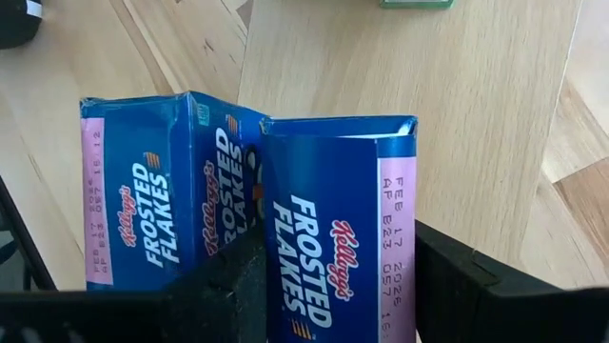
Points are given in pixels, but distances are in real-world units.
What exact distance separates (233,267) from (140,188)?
0.149 ft

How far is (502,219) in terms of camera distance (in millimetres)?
182

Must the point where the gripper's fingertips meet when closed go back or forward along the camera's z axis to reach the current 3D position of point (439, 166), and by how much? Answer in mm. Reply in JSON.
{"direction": "forward", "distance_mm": 80}

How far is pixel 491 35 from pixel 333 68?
0.093 m

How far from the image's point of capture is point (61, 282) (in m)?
0.325

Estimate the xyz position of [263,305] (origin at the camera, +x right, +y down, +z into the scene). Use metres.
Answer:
(-0.012, 0.035, 0.080)

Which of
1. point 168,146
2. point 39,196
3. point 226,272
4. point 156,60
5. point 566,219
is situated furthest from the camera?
point 39,196

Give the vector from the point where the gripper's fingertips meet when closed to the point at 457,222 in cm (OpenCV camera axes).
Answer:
(7.9, 1.2, 7.9)

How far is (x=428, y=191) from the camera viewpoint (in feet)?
0.627

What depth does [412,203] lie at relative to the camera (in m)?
0.074

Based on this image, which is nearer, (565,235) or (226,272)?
(226,272)

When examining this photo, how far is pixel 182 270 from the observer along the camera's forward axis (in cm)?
9.1

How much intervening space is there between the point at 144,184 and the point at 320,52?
148 mm

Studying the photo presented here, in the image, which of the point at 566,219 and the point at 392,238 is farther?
the point at 566,219

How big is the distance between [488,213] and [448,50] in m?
0.100

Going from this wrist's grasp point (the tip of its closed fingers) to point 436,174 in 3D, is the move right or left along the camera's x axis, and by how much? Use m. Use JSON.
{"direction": "right", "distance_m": 0.066}

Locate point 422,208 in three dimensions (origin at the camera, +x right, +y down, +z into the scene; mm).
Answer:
(70, 22, 193)

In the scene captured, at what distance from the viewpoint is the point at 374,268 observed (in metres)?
0.073

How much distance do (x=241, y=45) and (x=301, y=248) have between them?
23.4 centimetres

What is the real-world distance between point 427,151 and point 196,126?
0.145 m

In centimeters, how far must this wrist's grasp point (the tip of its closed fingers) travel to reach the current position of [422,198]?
10.2

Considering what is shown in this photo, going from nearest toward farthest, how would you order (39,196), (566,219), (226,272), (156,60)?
(226,272)
(566,219)
(156,60)
(39,196)

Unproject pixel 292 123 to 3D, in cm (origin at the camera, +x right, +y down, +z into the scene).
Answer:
(-0.4, -1.2, 7.6)

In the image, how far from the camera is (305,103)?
20.6 centimetres

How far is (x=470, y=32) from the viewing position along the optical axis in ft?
0.591

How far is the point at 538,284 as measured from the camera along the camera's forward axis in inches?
2.37

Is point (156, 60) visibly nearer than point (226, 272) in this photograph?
No
